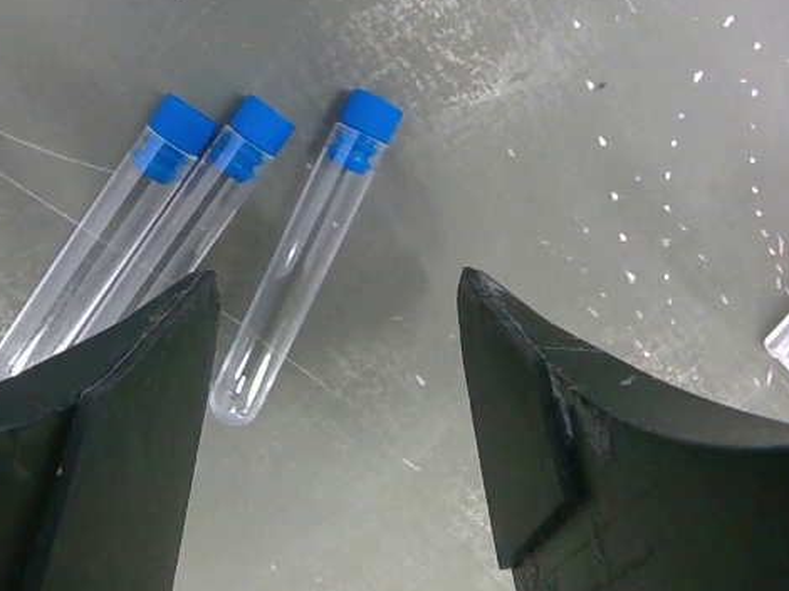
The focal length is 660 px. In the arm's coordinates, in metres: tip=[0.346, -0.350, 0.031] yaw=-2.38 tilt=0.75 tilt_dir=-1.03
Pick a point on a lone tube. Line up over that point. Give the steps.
Lone tube: pixel (296, 262)
Spot straight below the gripper: (325, 275)
Error right in the picture ~ -0.008 m
Error up in the picture ~ 0.003 m
Picture right, in the arm's axes = (cos(yaw), sin(yaw)) = (cos(-2.38), sin(-2.38)) = (-0.724, -0.690)
Picture up, in the arm's axes = (-sin(yaw), cos(yaw)) = (0.690, -0.724)
Move = error right * picture right + error up * picture up = -0.008 * (-0.724, -0.690) + 0.003 * (0.690, -0.724) = (0.008, 0.003) m
New position = tip + move = (0.346, -0.350) + (0.008, 0.003) = (0.354, -0.347) m
Length of the move = sqrt(0.008**2 + 0.003**2) = 0.009 m
Already lined up (within 0.02 m)? 0.009 < 0.02, so yes
